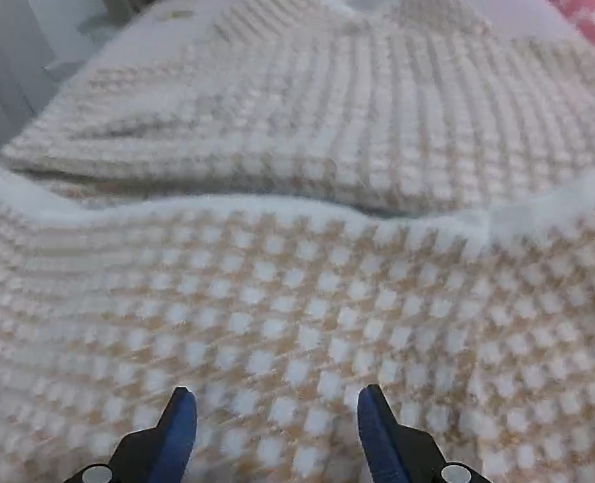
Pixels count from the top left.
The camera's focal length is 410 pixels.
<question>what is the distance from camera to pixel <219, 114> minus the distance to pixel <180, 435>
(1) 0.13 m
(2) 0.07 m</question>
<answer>(1) 0.13 m</answer>
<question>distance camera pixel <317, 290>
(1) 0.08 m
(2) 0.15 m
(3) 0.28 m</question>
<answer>(2) 0.15 m</answer>
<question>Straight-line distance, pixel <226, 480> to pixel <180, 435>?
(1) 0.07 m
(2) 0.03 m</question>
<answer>(2) 0.03 m</answer>
